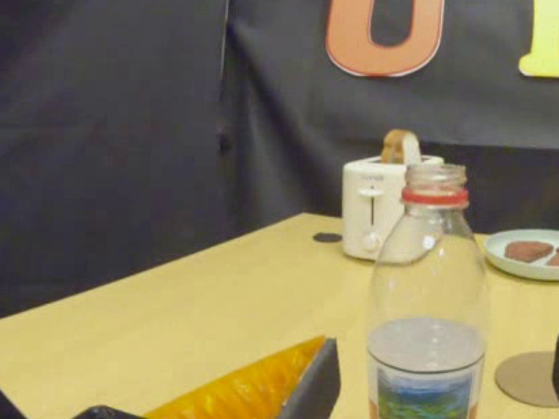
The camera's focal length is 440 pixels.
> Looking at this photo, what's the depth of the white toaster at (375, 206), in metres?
About 0.600 m.
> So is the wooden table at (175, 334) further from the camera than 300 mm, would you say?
Yes.
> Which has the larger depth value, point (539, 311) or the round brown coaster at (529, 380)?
Point (539, 311).
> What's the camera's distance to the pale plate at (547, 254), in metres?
About 0.557 m.
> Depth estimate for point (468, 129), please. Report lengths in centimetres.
About 79.1 cm.
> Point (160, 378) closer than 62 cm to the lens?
Yes.
